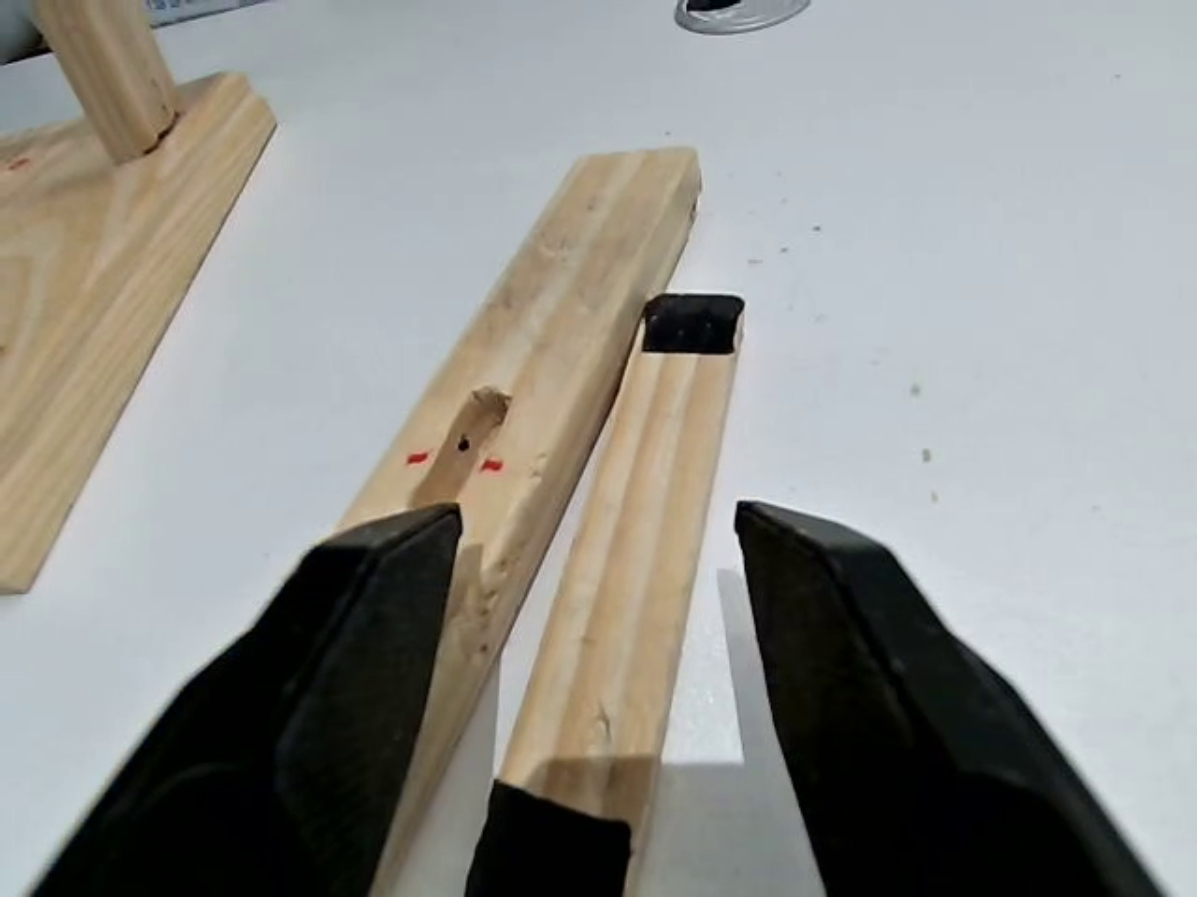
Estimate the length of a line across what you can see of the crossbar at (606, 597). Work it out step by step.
Actual size ≈ 2.4 cm
Edge pixels: (559, 585), (686, 617)
Size in pixels = sqrt((686 - 559)^2 + (617 - 585)^2) = 131 px
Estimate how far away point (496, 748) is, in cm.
10.4
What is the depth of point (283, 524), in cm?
13.9
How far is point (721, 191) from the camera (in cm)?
18.0
